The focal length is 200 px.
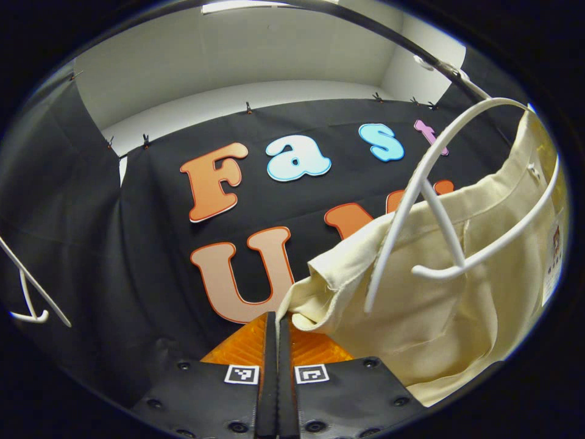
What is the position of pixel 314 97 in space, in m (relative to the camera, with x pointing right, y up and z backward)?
(0.222, 1.239, -1.432)

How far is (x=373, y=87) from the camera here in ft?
5.75

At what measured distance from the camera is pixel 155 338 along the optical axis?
0.42 m

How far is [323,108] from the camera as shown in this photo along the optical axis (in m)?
0.79

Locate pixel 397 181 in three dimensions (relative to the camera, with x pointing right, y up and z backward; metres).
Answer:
(0.368, 0.149, -0.599)

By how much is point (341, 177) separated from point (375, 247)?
0.54 m

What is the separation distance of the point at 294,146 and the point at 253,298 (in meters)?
0.61

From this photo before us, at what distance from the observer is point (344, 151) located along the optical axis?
0.67 m

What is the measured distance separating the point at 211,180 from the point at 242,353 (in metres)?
0.66

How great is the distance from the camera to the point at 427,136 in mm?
704

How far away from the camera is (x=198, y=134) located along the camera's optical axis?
2.438 ft

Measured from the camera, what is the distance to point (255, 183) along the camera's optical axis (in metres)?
0.63

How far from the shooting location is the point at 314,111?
0.78m

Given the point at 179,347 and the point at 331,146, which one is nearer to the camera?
the point at 179,347

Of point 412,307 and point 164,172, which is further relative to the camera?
point 164,172

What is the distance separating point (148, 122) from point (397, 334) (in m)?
1.63

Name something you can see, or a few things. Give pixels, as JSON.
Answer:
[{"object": "cream garment", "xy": [435, 292]}]
